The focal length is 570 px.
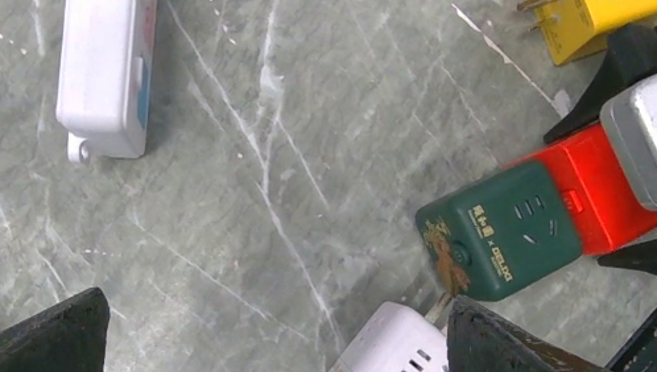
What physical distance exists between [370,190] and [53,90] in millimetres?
191

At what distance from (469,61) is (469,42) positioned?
0.011 metres

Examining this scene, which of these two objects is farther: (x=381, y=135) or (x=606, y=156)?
(x=381, y=135)

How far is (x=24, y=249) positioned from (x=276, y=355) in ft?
0.507

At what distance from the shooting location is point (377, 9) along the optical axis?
1.158ft

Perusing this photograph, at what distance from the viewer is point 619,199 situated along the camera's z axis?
0.931 ft

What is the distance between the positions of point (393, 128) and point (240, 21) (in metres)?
0.110

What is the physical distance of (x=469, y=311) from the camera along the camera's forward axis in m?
0.130

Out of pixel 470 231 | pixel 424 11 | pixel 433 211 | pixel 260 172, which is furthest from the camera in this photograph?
pixel 424 11

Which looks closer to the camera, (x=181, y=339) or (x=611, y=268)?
(x=181, y=339)

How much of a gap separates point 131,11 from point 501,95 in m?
0.217

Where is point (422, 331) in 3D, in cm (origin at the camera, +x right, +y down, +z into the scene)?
(4.6, 7.1, 27.3)

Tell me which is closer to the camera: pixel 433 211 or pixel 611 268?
pixel 433 211

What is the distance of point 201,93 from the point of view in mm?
334

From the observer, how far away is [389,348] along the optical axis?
270mm

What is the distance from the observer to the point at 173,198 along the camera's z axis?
0.324m

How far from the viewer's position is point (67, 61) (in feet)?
0.815

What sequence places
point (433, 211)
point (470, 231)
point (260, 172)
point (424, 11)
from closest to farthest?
point (470, 231) → point (433, 211) → point (260, 172) → point (424, 11)

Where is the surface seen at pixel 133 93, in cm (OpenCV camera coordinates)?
(-9.1, -4.3, 26.5)

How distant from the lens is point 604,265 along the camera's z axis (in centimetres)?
33.3

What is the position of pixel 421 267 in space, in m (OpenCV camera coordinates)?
(0.054, 0.048, 0.335)

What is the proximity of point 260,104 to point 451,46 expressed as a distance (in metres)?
0.121

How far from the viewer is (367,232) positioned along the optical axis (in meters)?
0.334
